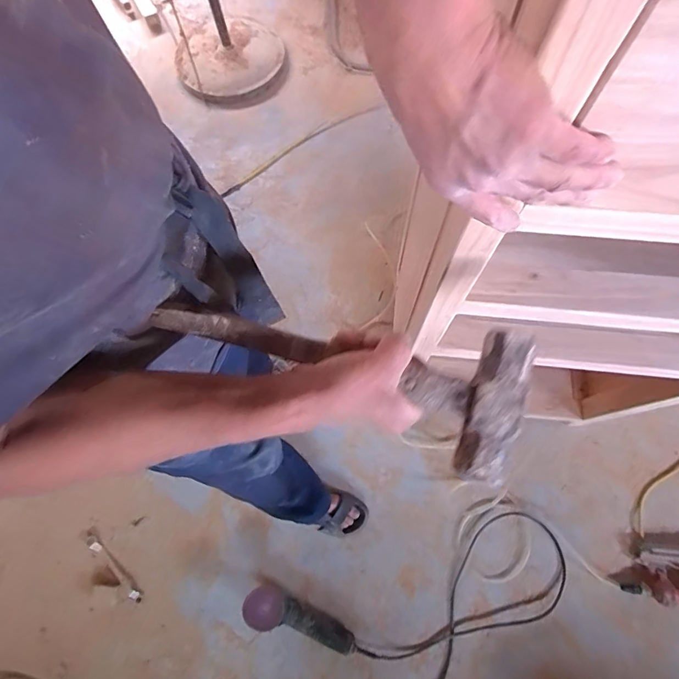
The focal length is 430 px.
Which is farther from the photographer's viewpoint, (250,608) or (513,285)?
(250,608)

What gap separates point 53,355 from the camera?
0.870ft

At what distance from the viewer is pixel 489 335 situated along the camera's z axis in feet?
1.197

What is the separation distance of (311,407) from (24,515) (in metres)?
1.300

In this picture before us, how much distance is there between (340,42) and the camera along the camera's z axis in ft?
5.709

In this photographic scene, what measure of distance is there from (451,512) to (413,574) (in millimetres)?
189

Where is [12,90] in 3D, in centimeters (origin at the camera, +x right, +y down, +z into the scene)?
(-14.5, -11.0, 19.0)

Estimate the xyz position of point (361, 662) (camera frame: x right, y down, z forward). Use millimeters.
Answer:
(55, 805, 1065)

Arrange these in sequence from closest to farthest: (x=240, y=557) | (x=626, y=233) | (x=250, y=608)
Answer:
1. (x=626, y=233)
2. (x=250, y=608)
3. (x=240, y=557)

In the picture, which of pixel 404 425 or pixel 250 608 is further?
pixel 250 608

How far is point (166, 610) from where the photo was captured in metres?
1.079

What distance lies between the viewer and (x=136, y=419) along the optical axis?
1.012 ft

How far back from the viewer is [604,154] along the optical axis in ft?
0.847

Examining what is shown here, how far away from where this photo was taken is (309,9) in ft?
6.113

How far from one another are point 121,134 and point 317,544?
114.7cm

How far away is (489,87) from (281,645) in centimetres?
127.4

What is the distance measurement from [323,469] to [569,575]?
701mm

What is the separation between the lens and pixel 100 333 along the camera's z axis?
29.2 centimetres

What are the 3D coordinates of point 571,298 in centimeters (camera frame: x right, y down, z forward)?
(27.3, -4.8, 50.4)

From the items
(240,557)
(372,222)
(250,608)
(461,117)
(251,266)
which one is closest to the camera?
(461,117)

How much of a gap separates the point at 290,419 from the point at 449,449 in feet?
3.241

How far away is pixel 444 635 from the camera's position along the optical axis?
108.3 centimetres

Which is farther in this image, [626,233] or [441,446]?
[441,446]
